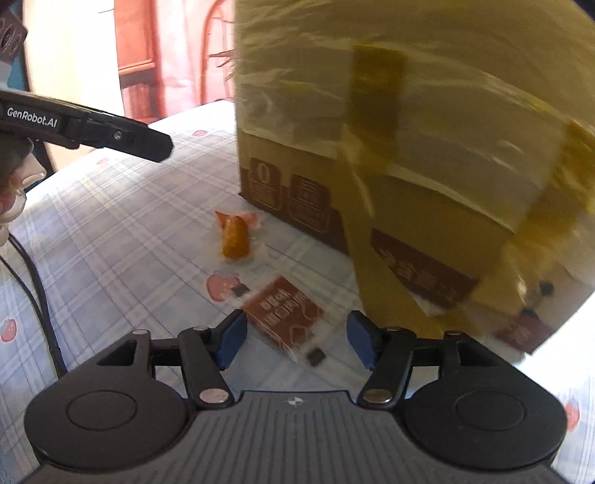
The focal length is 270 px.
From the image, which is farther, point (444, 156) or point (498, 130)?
point (444, 156)

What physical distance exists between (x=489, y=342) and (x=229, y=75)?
65.3 centimetres

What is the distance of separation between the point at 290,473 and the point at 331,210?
0.166 m

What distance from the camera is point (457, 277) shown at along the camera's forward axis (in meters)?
0.145

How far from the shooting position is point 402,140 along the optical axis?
0.411ft

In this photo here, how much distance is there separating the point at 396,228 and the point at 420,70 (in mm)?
91

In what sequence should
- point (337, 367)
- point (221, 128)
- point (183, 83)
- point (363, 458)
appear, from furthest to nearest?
1. point (183, 83)
2. point (221, 128)
3. point (337, 367)
4. point (363, 458)

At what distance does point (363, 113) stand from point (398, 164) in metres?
0.032

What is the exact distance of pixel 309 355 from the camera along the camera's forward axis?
0.485 ft

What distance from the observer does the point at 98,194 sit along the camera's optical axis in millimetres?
258

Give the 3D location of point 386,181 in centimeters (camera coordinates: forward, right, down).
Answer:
(14.4, 5.0, -3.6)

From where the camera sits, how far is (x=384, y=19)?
92 mm

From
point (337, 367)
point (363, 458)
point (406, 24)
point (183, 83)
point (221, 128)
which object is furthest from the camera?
point (183, 83)

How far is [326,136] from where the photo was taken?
0.153 metres

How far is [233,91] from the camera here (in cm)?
18.1

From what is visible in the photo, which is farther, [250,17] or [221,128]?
[221,128]

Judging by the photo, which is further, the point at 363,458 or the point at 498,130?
the point at 498,130

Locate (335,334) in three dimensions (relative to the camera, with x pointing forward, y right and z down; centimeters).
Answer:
(15.9, 2.4, 5.2)

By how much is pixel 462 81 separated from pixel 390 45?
1.48 inches

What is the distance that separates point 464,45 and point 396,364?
12.7cm

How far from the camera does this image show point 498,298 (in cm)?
10.8

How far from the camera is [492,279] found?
0.368ft

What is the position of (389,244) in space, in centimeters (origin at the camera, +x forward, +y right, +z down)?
(17.0, 6.0, -0.2)
